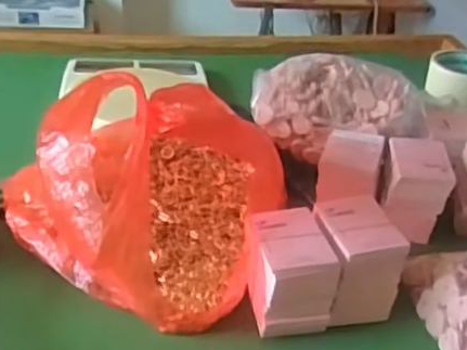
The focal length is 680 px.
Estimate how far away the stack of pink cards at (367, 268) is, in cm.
51.0
